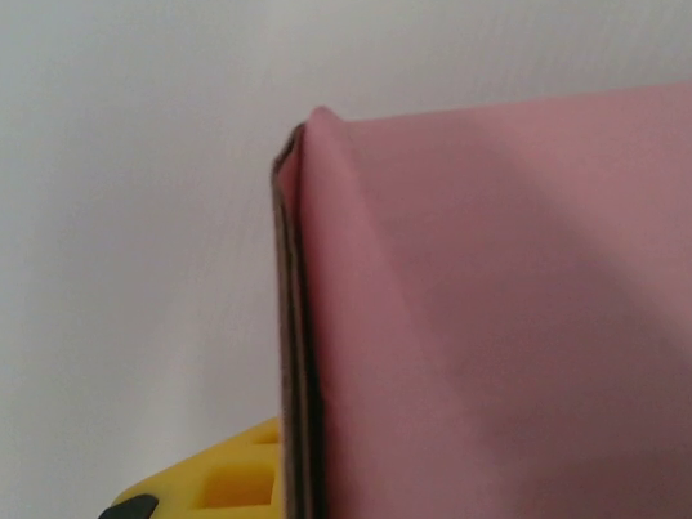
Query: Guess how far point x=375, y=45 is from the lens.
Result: 17.4 centimeters
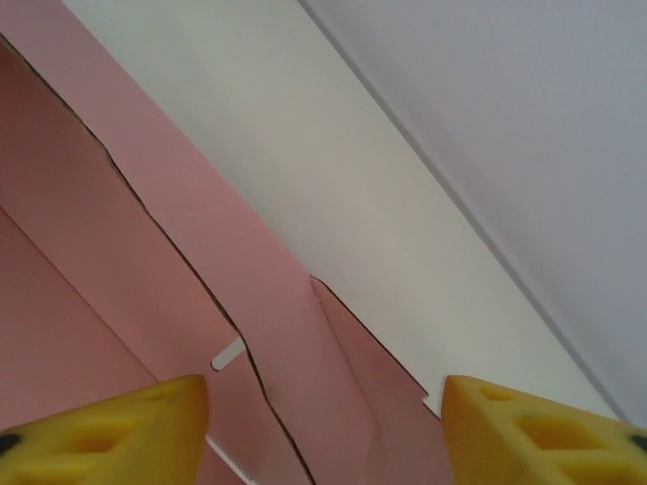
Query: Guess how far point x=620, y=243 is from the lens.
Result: 44.8 centimeters
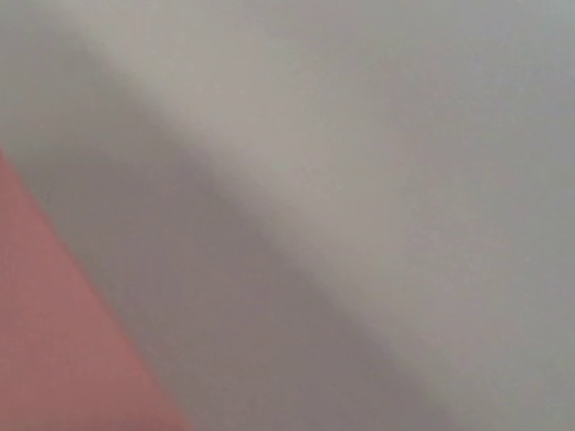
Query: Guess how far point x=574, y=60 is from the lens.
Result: 28.5 centimeters
